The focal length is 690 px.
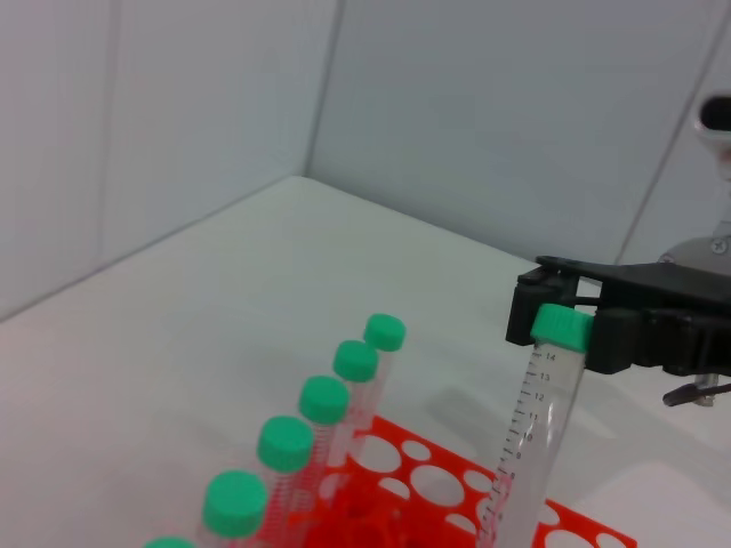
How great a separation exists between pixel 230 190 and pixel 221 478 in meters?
0.501

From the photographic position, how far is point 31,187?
0.441m

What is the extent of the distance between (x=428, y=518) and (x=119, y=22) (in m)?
0.362

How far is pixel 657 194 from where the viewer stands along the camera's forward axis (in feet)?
2.534

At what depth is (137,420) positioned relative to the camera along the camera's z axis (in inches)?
16.42

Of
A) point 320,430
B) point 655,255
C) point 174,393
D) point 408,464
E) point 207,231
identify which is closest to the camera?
point 320,430

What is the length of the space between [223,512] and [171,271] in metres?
0.374

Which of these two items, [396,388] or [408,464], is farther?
[396,388]

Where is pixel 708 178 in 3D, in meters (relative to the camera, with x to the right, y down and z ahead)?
(0.376, -0.106, 0.753)

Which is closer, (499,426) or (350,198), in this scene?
(499,426)

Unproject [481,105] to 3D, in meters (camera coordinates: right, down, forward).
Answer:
(0.140, -0.194, 0.790)

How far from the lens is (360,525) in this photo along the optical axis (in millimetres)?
337

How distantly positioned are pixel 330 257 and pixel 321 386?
15.18 inches

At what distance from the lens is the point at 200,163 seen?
630mm

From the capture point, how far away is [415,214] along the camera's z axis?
858 mm

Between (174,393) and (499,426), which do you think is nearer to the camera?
(174,393)

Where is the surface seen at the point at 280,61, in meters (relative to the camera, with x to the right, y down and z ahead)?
(-0.078, -0.218, 0.703)

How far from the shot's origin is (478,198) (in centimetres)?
82.8

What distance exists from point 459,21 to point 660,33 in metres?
0.206

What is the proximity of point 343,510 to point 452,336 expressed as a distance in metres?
0.288

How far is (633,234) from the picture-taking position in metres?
0.794

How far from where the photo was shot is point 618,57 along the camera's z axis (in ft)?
2.413

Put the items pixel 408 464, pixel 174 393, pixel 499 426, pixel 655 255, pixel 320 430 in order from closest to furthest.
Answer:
1. pixel 320 430
2. pixel 408 464
3. pixel 174 393
4. pixel 499 426
5. pixel 655 255
